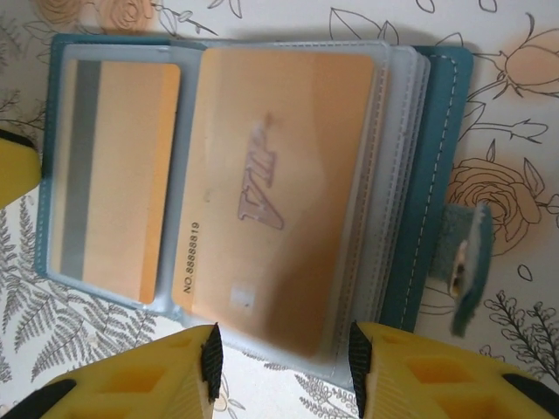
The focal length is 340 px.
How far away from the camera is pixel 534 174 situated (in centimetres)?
8.7

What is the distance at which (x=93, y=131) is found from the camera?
0.424ft

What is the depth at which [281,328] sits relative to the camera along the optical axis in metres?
0.102

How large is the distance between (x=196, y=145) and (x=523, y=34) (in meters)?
0.095

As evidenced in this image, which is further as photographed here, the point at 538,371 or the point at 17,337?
the point at 17,337

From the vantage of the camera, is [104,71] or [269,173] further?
[104,71]

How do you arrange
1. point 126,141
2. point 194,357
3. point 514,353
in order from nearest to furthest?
1. point 194,357
2. point 514,353
3. point 126,141

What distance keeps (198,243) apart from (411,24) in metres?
0.092

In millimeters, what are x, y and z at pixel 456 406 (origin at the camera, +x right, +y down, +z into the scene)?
(30, 34, 58)

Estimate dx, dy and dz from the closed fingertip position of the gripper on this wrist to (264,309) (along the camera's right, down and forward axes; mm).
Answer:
(-7, -5, 11)

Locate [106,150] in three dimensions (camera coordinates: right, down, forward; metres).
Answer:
(-0.066, -0.022, 0.127)

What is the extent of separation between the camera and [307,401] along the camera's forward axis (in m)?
0.117

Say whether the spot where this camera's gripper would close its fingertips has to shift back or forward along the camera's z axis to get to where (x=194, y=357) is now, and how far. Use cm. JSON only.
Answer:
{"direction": "back", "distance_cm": 2.2}

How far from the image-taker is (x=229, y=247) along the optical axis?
0.107 m

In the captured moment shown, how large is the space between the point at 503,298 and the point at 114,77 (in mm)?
145

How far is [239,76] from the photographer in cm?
10.1

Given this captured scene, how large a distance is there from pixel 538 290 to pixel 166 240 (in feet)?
0.378

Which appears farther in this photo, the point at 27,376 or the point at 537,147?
the point at 27,376

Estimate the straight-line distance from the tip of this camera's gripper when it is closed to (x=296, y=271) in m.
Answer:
0.019

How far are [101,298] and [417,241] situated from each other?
0.121 meters

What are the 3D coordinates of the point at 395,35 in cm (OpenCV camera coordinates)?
(3.3, -5.0, 9.8)

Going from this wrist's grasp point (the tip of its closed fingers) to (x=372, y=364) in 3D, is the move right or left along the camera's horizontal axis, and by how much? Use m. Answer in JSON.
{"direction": "right", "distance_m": 0.019}

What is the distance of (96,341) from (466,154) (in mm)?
167

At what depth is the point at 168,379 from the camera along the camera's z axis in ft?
0.209

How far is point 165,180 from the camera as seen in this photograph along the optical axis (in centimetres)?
11.9

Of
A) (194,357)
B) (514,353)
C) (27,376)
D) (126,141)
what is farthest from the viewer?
(27,376)

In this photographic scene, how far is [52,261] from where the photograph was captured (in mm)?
144
